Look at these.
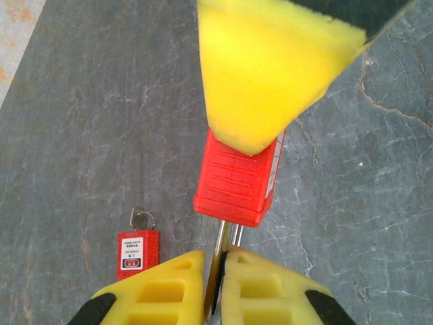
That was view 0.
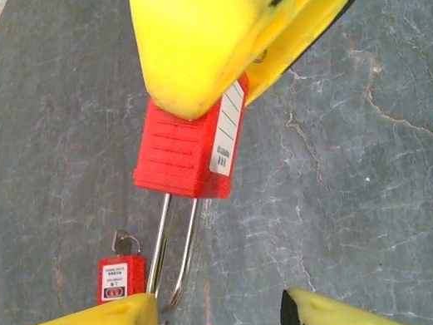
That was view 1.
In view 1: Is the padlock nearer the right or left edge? left
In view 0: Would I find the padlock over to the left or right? left
